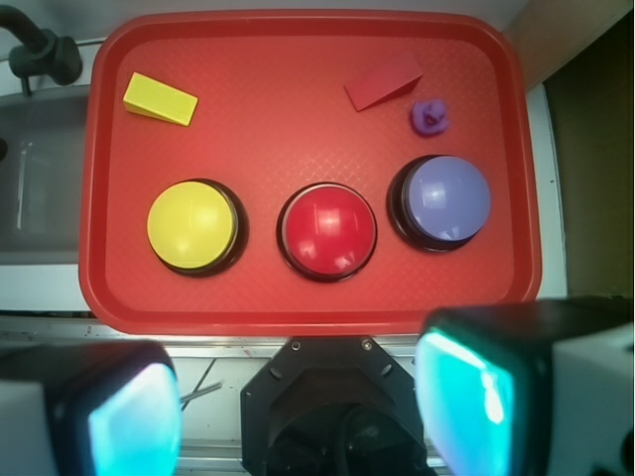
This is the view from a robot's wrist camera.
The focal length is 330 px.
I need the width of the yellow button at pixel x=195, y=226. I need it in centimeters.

About 7.6 cm.

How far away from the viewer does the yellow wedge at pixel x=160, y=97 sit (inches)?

About 11.9 in.

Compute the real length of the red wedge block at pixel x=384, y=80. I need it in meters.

About 0.070 m.

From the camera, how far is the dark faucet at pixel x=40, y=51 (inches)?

About 11.2 in.

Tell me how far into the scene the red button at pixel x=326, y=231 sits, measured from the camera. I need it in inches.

About 10.7 in.

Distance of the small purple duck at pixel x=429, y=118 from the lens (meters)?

About 0.292 m.

